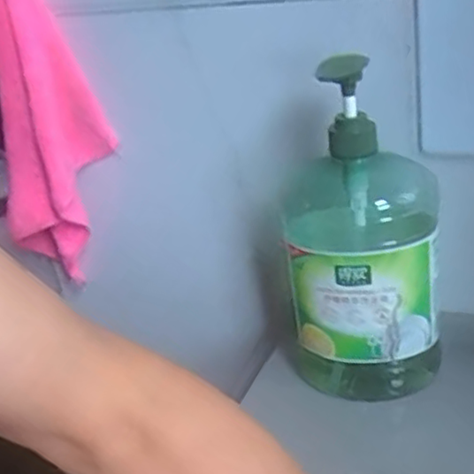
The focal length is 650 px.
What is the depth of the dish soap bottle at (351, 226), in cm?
53.6
